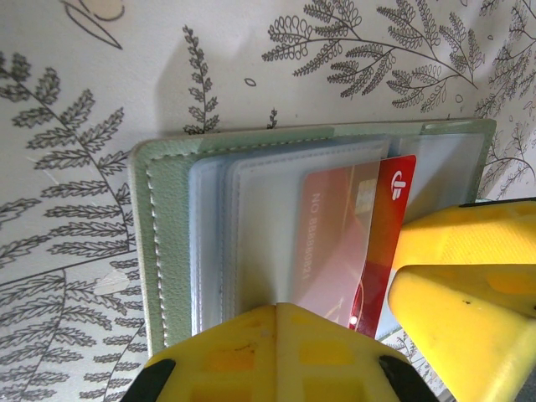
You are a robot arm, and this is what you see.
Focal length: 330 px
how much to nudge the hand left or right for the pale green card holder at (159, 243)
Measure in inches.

1.1 inches to the left.

